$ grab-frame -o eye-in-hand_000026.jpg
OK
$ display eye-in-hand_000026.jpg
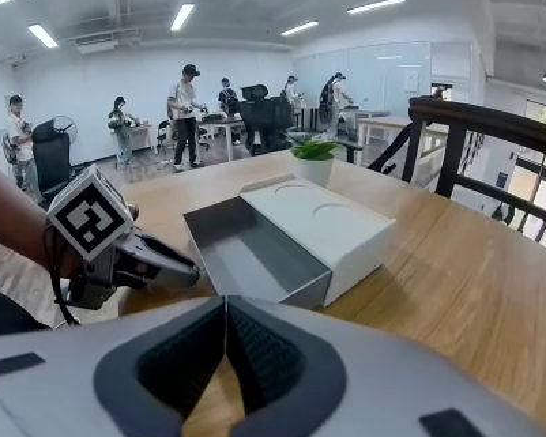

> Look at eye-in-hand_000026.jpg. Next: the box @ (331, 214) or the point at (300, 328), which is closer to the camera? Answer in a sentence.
Pretty sure it's the point at (300, 328).
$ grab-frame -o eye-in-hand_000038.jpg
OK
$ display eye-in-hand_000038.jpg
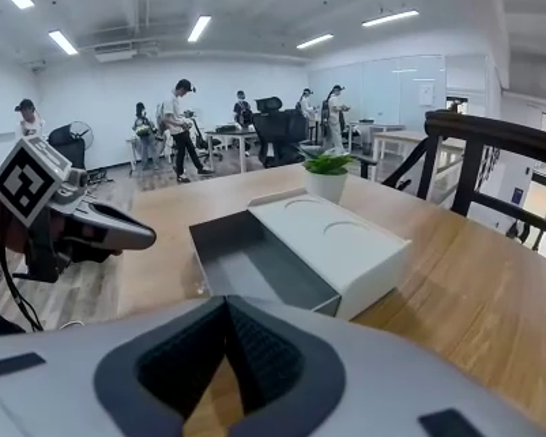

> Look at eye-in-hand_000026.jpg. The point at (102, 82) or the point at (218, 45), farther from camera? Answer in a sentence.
The point at (218, 45) is the farther one.
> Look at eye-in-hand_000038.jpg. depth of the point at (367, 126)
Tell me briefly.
4.83 m or so.
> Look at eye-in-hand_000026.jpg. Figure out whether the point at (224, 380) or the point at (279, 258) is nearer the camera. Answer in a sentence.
I'd say the point at (224, 380).
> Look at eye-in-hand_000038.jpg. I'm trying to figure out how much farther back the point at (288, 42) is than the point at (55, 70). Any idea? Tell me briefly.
Roughly 2.66 m farther from the camera.
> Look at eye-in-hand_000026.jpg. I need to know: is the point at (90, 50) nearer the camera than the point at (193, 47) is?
yes
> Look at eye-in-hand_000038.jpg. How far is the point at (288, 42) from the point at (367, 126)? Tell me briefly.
~3.65 m
